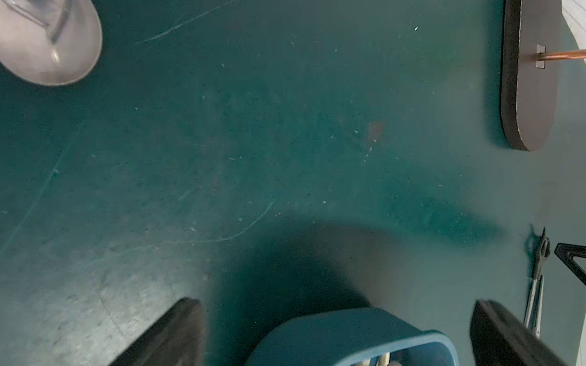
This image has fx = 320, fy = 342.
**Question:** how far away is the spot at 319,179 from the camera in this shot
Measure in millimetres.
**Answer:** approximately 228 millimeters

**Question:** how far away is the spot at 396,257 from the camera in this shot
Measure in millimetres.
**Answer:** approximately 282 millimeters

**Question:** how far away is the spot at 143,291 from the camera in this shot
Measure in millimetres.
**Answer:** approximately 187 millimeters

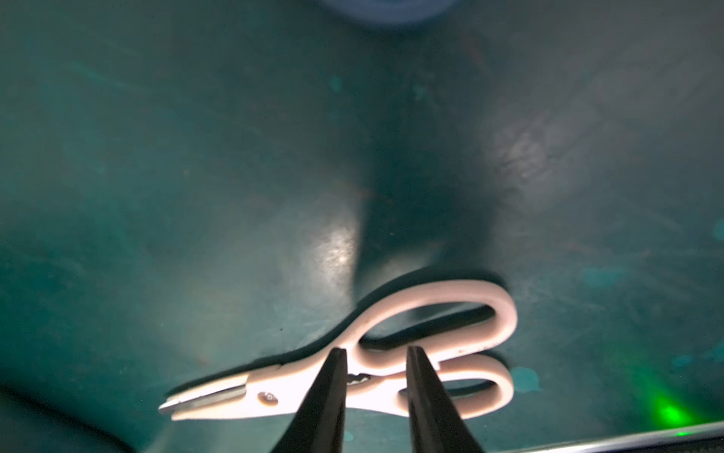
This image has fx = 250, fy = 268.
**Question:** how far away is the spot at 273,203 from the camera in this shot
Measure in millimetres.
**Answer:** approximately 88 millimeters

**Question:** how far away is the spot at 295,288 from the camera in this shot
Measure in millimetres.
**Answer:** approximately 105 millimeters

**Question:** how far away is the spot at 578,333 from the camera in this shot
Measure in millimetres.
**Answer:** approximately 100 millimeters

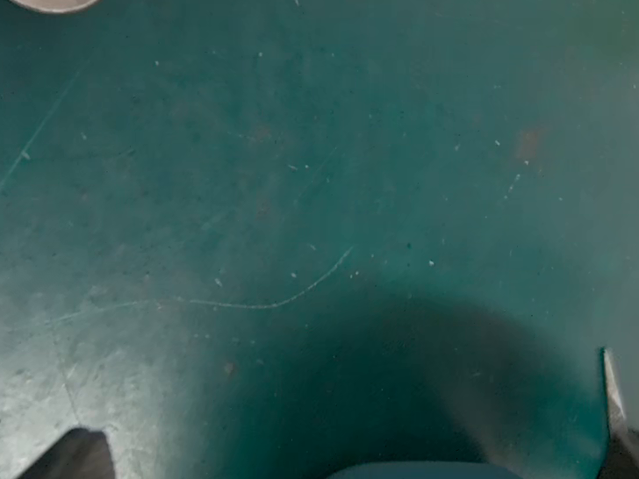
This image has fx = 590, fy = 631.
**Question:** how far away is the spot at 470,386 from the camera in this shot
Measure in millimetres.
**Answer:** approximately 267 millimeters

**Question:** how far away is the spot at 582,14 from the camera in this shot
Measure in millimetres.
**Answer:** approximately 250 millimeters

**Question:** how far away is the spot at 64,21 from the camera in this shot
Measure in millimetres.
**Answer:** approximately 154 millimeters

